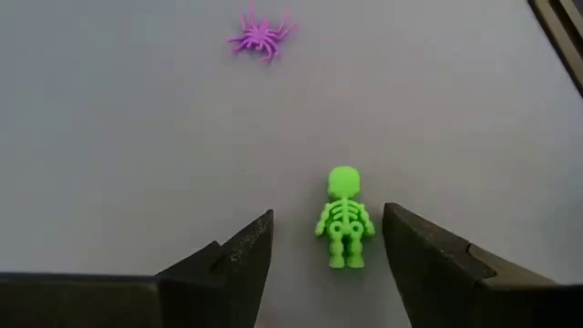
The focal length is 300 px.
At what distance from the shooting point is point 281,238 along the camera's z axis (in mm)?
105

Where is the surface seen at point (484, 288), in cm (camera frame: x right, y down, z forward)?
(3.5, 2.2, 5.4)

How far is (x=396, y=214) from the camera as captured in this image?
3.60 inches

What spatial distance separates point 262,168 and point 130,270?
58 millimetres

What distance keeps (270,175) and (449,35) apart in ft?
0.347

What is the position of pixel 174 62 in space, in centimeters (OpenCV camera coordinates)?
(-5.3, -4.6, 12.9)

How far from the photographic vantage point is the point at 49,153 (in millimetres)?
114

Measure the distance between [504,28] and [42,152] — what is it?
0.207m

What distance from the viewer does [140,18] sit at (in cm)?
13.7

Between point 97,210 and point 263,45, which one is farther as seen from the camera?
point 263,45

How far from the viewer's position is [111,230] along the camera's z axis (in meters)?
0.105

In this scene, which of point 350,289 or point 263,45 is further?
point 263,45

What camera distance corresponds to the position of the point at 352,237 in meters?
0.094

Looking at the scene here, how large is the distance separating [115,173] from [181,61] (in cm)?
5.5

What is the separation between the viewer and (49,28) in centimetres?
13.5

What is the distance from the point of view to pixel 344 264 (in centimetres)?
10.2

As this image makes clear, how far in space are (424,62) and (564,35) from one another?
6.8 cm

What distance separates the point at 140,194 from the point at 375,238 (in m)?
0.088

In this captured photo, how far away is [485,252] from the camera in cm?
6.7

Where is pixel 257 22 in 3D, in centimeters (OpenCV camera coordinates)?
(-1.7, -6.7, 13.7)

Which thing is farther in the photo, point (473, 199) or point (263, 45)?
point (263, 45)
